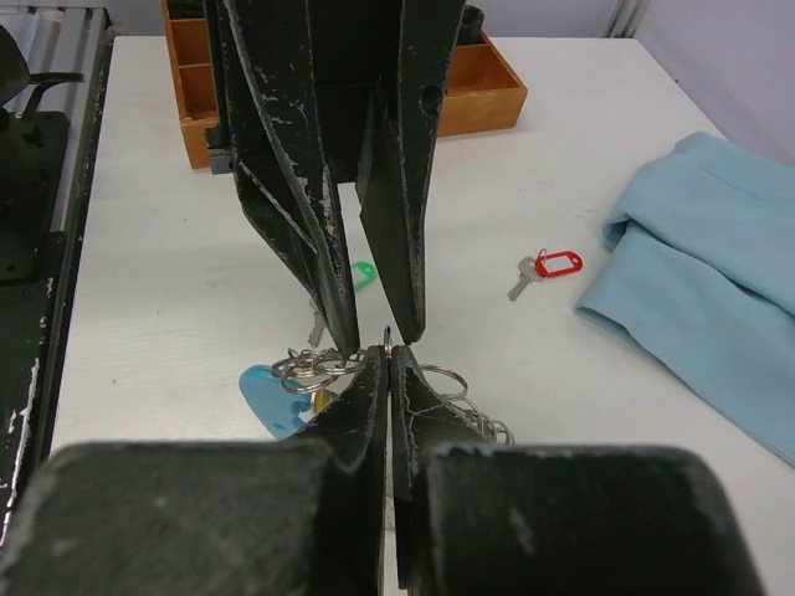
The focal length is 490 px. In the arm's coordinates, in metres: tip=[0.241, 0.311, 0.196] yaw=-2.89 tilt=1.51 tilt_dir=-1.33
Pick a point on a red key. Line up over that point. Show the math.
Red key: pixel (548, 265)
Where the gripper would land: (350, 498)
Gap right in the image ≈ 0.163 m
Gap up in the image ≈ 0.200 m
Image right, in the arm's axes = (cos(yaw), sin(yaw)) = (cos(-2.89), sin(-2.89)) = (-0.969, -0.249)
Image up, in the arm's axes = (-sin(yaw), cos(yaw)) = (0.249, -0.969)
Move = gap right × image right + gap up × image up = 0.163 × (-0.969, -0.249) + 0.200 × (0.249, -0.969) = (-0.108, -0.234) m
Target = tip + move = (0.241, 0.311) + (-0.108, -0.234) = (0.133, 0.077) m
Length of the move = √((-0.108)² + (-0.234)²) = 0.258 m
Already lined up (within 0.02 m)? 0.258 ≥ 0.02, so no
